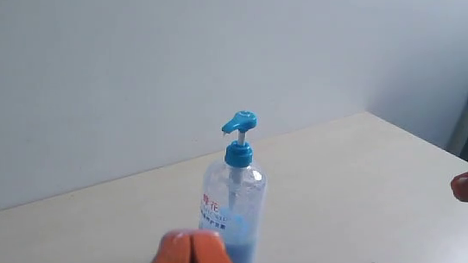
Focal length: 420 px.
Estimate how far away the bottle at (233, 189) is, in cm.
56.3
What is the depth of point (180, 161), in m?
0.883
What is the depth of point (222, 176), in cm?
52.7
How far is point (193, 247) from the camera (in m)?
0.105
